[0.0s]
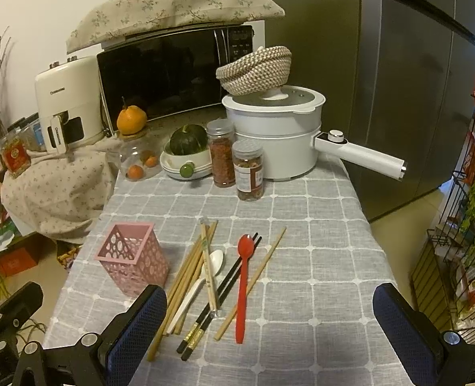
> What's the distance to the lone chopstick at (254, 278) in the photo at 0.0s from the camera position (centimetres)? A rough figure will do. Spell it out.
thirty-six centimetres
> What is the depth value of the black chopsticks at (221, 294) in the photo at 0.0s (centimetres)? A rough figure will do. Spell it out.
thirty-four centimetres
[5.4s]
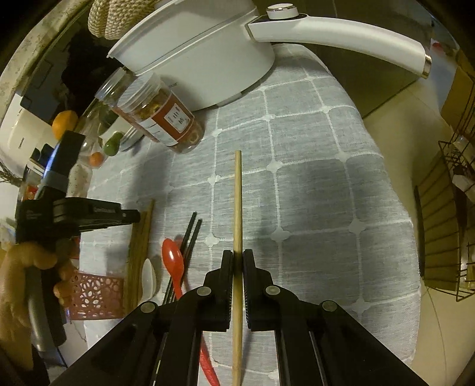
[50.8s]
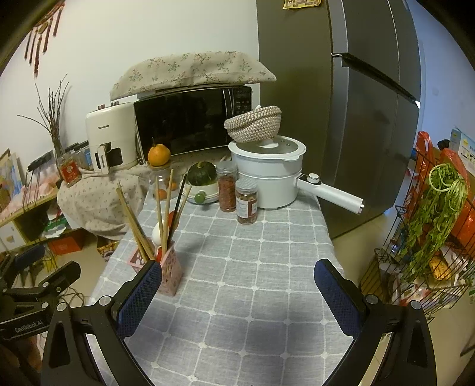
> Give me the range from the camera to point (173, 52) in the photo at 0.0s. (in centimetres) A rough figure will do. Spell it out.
fifty-eight centimetres
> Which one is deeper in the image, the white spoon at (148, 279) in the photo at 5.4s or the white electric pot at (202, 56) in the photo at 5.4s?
the white spoon
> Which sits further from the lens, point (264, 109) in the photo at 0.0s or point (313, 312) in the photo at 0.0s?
point (264, 109) in the photo at 0.0s
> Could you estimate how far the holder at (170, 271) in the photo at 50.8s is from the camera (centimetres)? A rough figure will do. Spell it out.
thirty-two centimetres
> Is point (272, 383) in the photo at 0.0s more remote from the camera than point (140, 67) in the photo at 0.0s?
no
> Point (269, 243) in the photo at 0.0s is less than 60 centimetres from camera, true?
yes
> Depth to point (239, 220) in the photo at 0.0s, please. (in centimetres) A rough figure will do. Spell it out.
forty-seven centimetres
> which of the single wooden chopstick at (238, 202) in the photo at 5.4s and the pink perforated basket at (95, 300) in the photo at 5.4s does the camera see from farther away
the pink perforated basket
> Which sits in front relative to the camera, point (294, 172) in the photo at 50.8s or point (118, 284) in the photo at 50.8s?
point (118, 284) in the photo at 50.8s
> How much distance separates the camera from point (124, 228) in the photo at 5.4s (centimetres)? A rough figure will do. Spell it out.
twenty-five centimetres
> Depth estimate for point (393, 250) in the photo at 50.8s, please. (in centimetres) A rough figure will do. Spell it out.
forty-one centimetres
